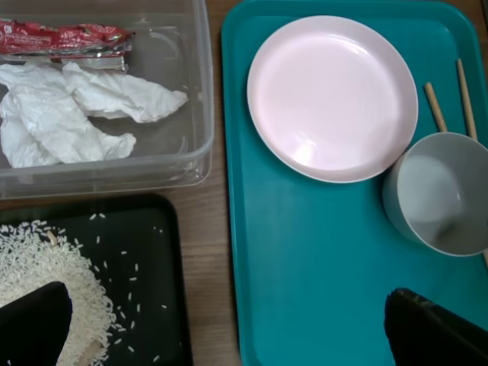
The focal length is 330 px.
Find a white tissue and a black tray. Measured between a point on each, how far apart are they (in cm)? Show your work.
White tissue: at (112, 95), depth ≈ 29.8 cm
Black tray: at (137, 230), depth ≈ 32.3 cm
Difference in the image plane ≈ 12.7 cm
Depth difference = 32.3 - 29.8 = 2.5 cm
Total distance = √(difference in the image plane² + depth difference²) = √(12.7² + 2.5²) = 12.9 cm
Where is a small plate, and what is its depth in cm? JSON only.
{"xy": [331, 89], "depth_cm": 37.0}
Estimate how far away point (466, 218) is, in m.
0.350
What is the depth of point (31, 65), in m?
0.303
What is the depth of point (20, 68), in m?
0.303
